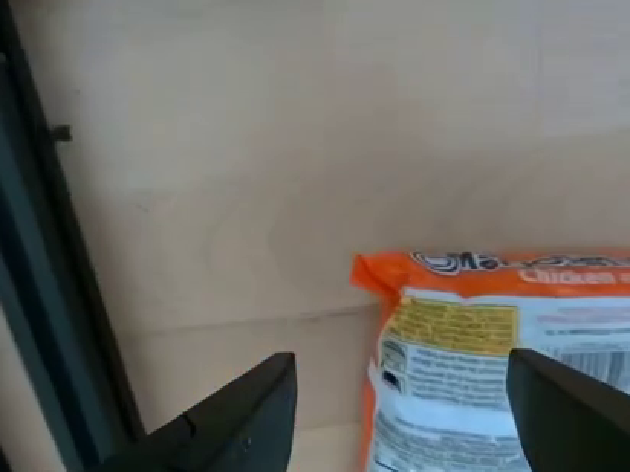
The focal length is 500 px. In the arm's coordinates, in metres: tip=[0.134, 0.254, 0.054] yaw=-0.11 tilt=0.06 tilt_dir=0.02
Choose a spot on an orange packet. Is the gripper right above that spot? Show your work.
Orange packet: at (468, 400)
Going straight down, the gripper lands at: (383, 313)
Offset right in the picture ≈ 0.021 m
Offset up in the picture ≈ -0.020 m
Picture right, in the arm's axes = (cos(yaw), sin(yaw)) = (cos(-0.11), sin(-0.11)) = (0.994, -0.110)
Picture up, in the arm's axes = (-sin(yaw), cos(yaw)) = (0.110, 0.994)
Move = offset right · picture right + offset up · picture up = 0.021 · (0.994, -0.110) + (-0.020) · (0.110, 0.994) = (0.019, -0.022) m
New position = tip + move = (0.134, 0.254) + (0.019, -0.022) = (0.153, 0.232) m
Length of the move = √(0.019² + (-0.022)²) = 0.029 m
Lined up (within 0.02 m)? 0.029 ≥ 0.02, so no
